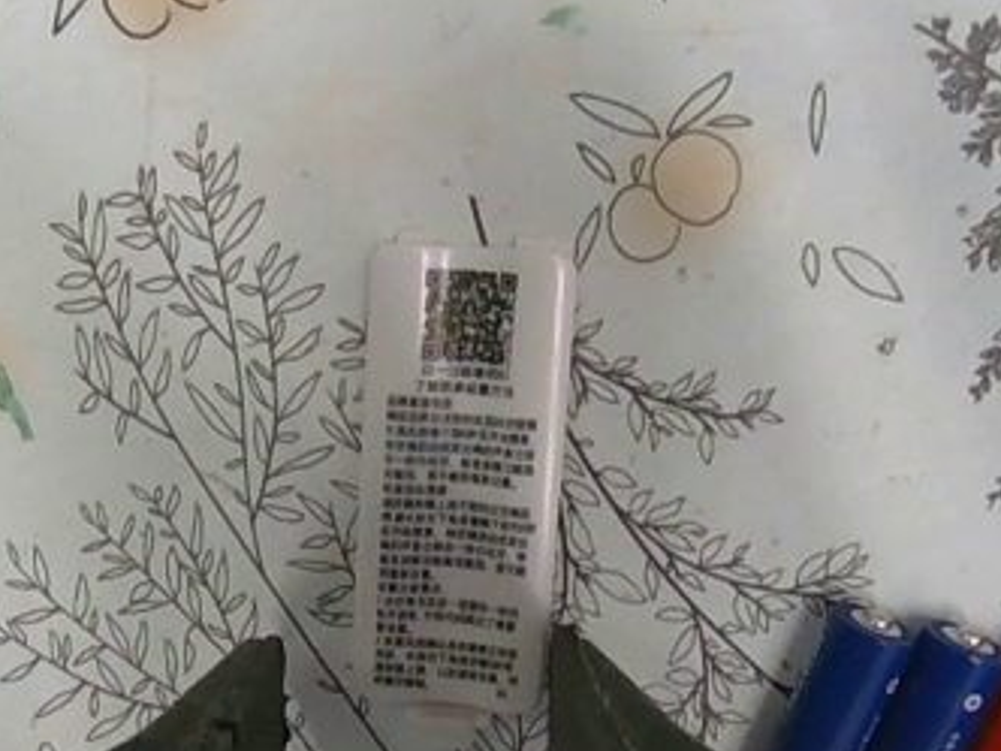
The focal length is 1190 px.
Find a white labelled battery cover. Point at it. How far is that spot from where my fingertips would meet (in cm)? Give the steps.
Where the fingertips would meet: at (415, 666), depth ≈ 14.9 cm
White labelled battery cover: at (468, 327), depth ≈ 14.0 cm
Forward = object depth − fingertip depth = 14.0 − 14.9 = -0.9 cm
Right of the fingertips ≈ 0.6 cm
Down from the fingertips ≈ -4.1 cm
Distance = √(forward² + right² + down²) = √((-0.9)² + 0.6² + (-4.1)²) = 4.2 cm
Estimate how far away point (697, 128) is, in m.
0.129
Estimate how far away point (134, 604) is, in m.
0.159
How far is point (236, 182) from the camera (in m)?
0.139
